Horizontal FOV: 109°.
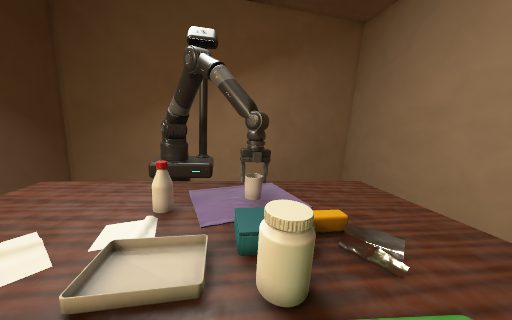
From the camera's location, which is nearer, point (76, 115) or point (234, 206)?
point (234, 206)

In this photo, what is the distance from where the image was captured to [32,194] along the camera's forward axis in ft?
2.143

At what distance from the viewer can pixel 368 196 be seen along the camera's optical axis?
840 mm

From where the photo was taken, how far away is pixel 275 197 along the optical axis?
75.1cm

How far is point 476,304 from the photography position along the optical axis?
1.063 feet

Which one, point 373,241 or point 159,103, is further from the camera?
point 159,103

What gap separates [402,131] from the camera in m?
2.490

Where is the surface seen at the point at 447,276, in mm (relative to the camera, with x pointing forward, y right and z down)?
(385, 400, 244)

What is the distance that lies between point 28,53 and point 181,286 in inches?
134.49

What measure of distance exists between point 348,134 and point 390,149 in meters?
0.948

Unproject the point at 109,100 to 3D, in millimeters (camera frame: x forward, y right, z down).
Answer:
(2688, -2137, -868)

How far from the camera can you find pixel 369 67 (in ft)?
10.060

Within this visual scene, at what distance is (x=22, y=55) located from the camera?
2.060 meters

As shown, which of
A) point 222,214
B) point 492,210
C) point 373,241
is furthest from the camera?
point 492,210

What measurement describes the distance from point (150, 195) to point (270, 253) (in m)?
0.598

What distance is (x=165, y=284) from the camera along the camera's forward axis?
322mm

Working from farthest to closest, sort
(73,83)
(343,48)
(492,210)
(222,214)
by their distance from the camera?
1. (343,48)
2. (73,83)
3. (492,210)
4. (222,214)

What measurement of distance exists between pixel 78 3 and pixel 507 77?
15.638 feet

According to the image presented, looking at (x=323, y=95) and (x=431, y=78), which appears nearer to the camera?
(x=431, y=78)

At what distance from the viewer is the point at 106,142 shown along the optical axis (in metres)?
2.783

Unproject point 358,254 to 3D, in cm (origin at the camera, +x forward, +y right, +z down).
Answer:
(42.5, 23.6, 21.8)

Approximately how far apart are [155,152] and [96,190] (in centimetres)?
243.7

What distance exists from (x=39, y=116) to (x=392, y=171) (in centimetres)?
467.4
